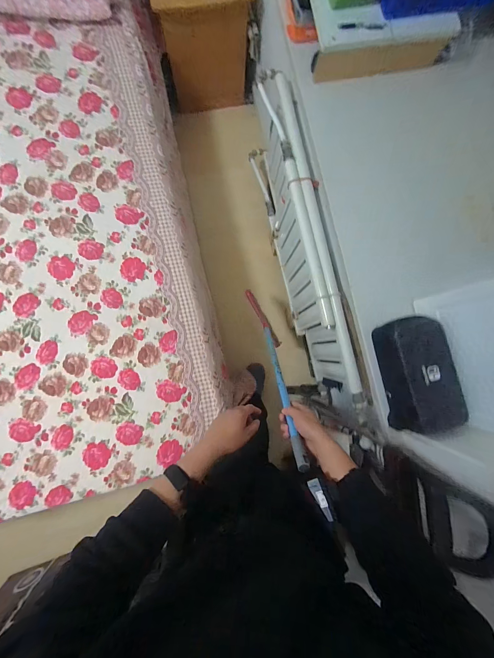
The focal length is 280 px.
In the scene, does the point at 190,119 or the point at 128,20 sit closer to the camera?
the point at 128,20

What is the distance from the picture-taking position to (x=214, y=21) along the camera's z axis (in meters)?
1.166

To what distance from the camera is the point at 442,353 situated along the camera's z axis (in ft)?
2.306

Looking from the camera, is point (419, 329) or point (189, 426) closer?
point (419, 329)

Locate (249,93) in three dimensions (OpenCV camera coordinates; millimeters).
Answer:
(11, -1229, 1447)

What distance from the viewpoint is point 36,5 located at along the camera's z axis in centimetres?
90.9

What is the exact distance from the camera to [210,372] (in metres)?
0.932

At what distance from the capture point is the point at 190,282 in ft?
3.146

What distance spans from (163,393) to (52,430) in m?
0.349

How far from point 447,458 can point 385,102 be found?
102.2 centimetres

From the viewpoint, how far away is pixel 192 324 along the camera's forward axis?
946 millimetres

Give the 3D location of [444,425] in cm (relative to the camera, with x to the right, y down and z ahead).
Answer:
(48.1, 23.4, 67.5)

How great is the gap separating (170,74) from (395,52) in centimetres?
101.7

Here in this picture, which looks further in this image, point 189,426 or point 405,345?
point 189,426

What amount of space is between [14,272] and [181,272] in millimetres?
533

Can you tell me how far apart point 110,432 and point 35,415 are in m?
0.233

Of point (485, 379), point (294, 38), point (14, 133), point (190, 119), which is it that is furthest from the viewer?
point (190, 119)

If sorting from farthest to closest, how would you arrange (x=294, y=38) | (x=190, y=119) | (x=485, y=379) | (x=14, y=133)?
1. (x=190, y=119)
2. (x=14, y=133)
3. (x=294, y=38)
4. (x=485, y=379)

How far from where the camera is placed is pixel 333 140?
0.946 metres

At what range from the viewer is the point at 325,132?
93.0cm

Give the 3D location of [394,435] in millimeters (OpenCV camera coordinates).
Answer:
(417, 301, 784)

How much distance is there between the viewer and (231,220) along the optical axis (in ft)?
5.207

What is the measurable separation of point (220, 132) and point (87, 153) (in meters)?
0.854
